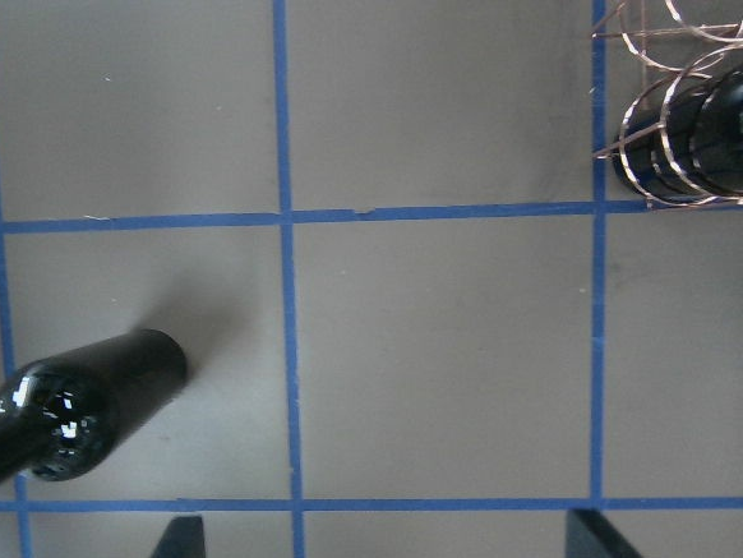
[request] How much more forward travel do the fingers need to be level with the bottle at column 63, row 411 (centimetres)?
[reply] Around 16.3 centimetres
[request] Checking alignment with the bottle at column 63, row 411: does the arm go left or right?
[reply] Left
